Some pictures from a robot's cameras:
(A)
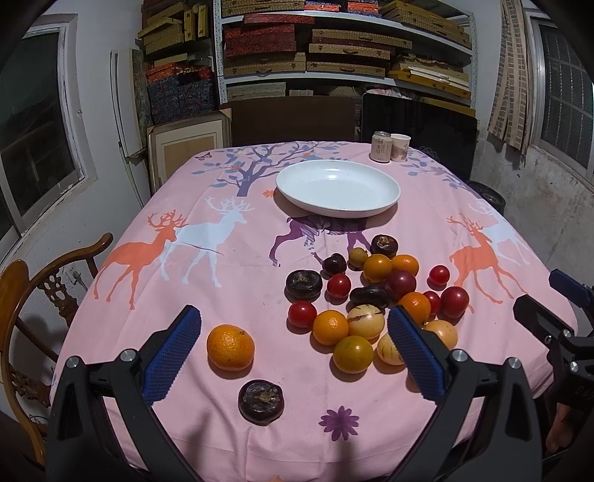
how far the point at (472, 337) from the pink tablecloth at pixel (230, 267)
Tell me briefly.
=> ~33.4 cm
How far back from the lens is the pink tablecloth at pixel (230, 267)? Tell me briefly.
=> Approximately 30.9 cm.
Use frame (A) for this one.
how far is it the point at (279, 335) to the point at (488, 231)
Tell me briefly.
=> Best guess: 46.7 cm.
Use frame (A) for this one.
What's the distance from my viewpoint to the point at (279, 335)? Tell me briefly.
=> It's about 23.0 cm away.
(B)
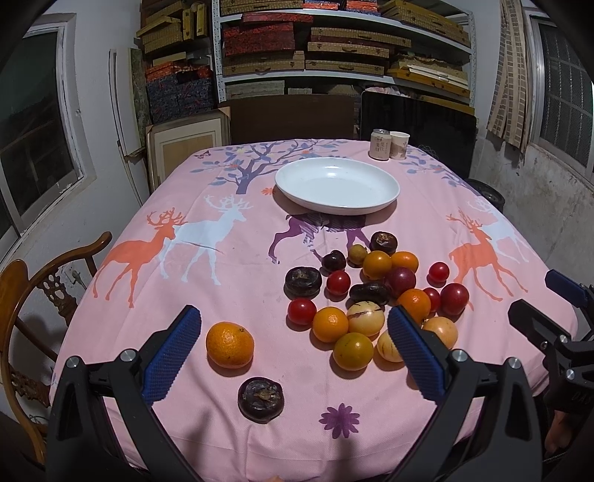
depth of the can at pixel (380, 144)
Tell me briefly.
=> It's 60.4 cm away.
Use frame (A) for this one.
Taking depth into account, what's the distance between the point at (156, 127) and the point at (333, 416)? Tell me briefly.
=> ~182.5 cm
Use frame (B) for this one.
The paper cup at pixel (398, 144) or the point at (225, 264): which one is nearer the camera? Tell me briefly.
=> It's the point at (225, 264).
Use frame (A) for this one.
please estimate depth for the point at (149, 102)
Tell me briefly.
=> Roughly 123.9 cm from the viewpoint.
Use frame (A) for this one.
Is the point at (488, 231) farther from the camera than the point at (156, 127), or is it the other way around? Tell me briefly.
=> I'd go with the point at (156, 127).
